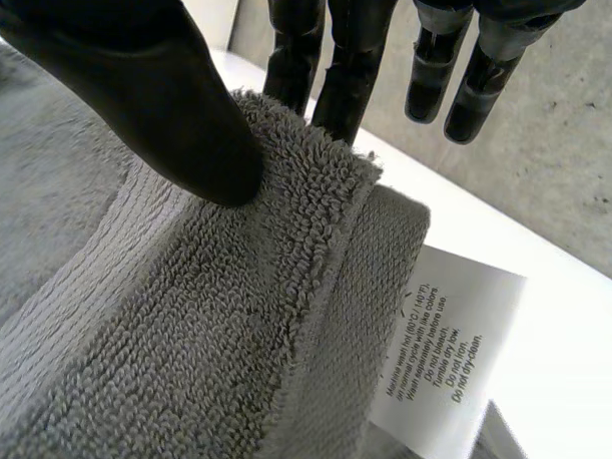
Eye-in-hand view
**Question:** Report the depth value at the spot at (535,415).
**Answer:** 28.3 cm.

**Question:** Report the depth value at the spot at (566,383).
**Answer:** 31.8 cm.

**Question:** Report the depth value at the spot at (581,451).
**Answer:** 26.9 cm.

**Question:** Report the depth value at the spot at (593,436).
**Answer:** 28.2 cm.

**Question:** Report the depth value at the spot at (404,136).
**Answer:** 64.9 cm.

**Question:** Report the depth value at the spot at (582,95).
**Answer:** 47.9 cm.

